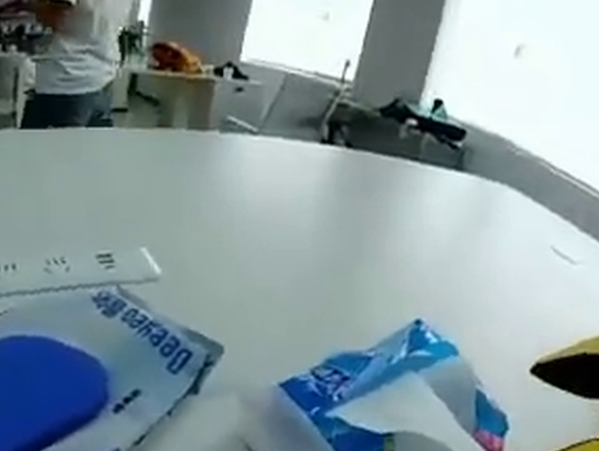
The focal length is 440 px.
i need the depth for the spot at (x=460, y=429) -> approximately 7.0 in
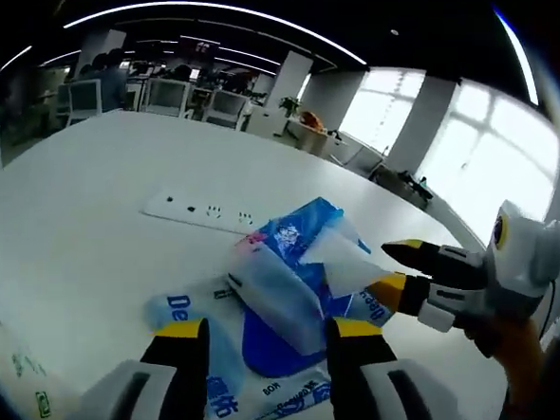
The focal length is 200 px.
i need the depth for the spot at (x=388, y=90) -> approximately 98.4 in
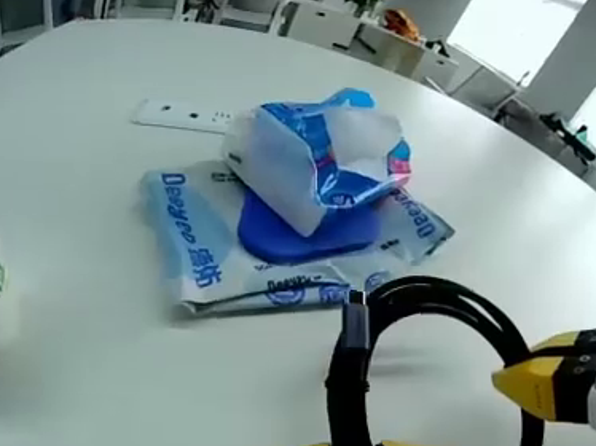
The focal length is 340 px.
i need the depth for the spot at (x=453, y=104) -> approximately 29.7 in
